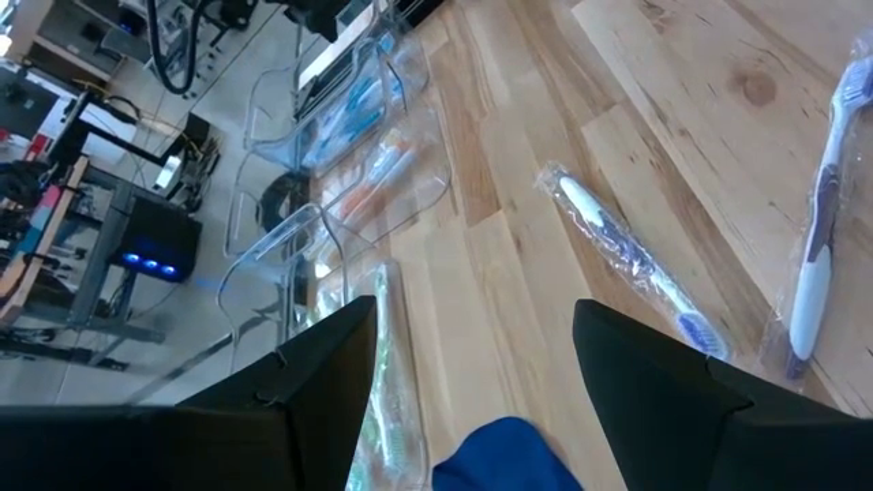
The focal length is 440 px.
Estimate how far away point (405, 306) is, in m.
0.428
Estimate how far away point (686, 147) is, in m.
0.308
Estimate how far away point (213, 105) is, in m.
4.728
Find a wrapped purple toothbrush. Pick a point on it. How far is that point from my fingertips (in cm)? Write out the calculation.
Where the fingertips would meet: pixel (480, 326), depth ≈ 11.0 cm
Wrapped purple toothbrush: pixel (621, 253), depth ≈ 31.0 cm
Ahead = object depth - fingertip depth = 31.0 - 11.0 = 20.0 cm
Right of the fingertips ≈ 11.8 cm
Down from the fingertips ≈ -1.7 cm
Straight-line distance = √(ahead² + right² + down²) = √(20.0² + 11.8² + (-1.7)²) = 23.3 cm
